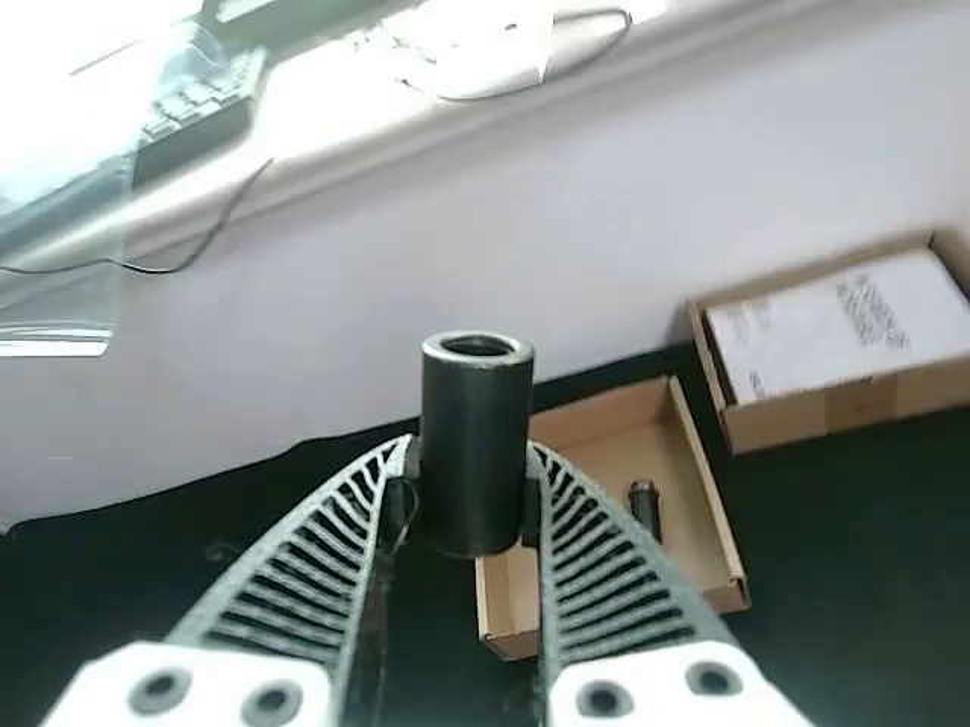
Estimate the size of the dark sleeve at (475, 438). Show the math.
Physical size ≈ 4.3 cm
Opposite edges: (473, 558), (478, 332)
Apparent size = √((478 − 473)² + (558 − 332)²) = 226 px
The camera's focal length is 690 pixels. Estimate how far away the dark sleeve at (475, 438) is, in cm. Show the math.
Depth = focal length × physical size ÷ apparent size = 690 × 4.3 ÷ 226 = 13.1 cm
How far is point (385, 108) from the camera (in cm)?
39.9
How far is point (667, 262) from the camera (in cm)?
49.7
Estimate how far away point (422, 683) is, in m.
0.444
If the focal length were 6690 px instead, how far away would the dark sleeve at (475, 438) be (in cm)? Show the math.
Depth = focal length × physical size ÷ apparent size = 6690 × 4.3 ÷ 226 = 127.3 cm
